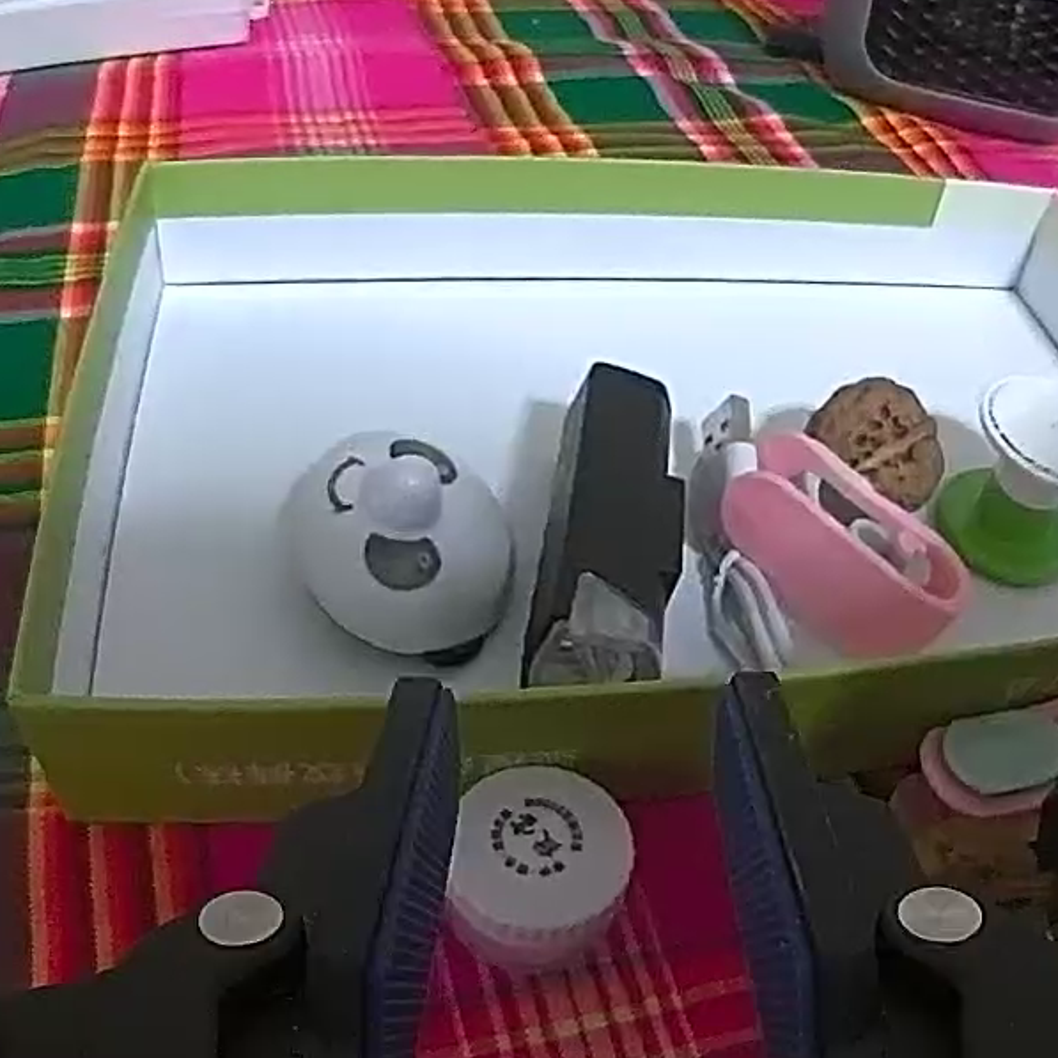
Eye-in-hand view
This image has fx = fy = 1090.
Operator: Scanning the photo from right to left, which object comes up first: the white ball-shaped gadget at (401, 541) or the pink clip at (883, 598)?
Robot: The pink clip
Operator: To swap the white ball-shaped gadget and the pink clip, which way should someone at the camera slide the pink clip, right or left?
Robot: Left
